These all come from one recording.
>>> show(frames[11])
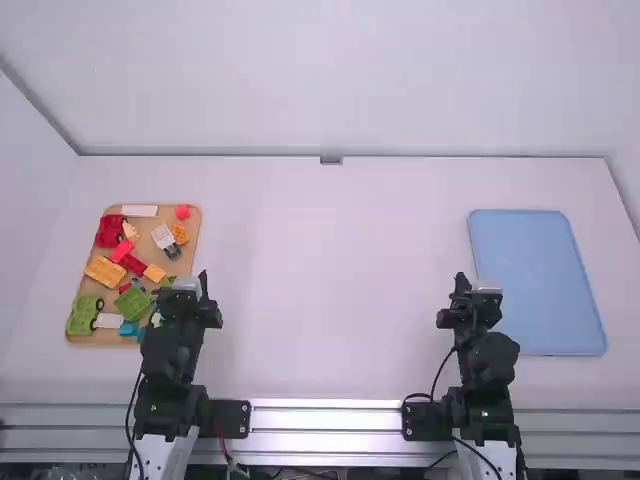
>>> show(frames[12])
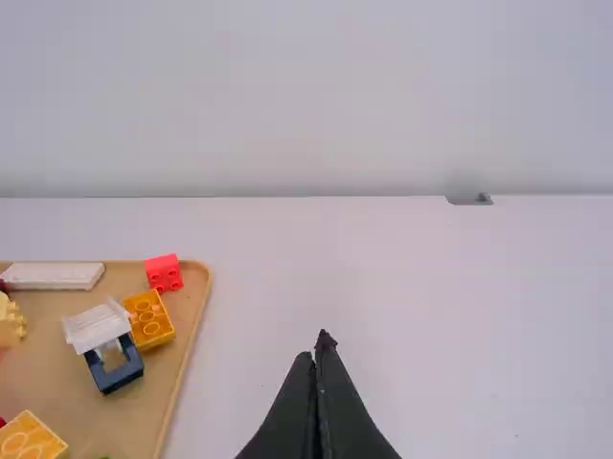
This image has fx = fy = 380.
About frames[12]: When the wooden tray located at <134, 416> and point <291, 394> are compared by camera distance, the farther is the wooden tray located at <134, 416>.
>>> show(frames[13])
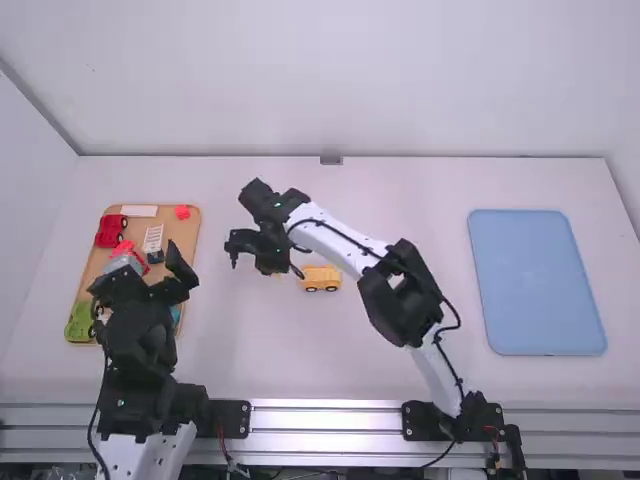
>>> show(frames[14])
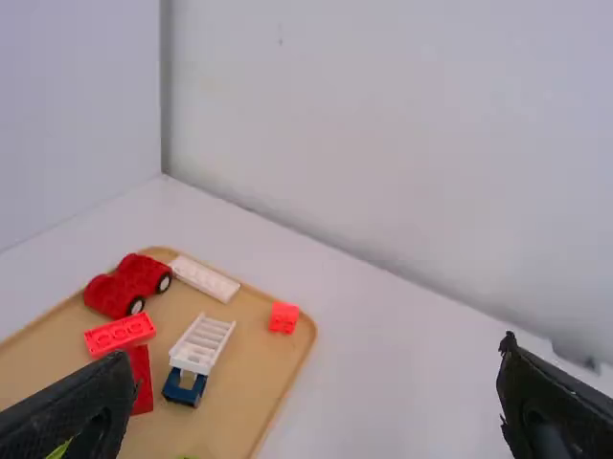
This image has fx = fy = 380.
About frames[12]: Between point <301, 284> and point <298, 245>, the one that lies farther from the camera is point <298, 245>.
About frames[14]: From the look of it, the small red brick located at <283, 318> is 44 cm from the camera.
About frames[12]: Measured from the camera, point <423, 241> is 47 cm away.
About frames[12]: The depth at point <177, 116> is 53 cm.
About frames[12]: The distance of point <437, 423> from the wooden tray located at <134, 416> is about 22 cm.
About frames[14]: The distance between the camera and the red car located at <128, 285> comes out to 43 cm.
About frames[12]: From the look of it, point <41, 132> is 53 cm from the camera.
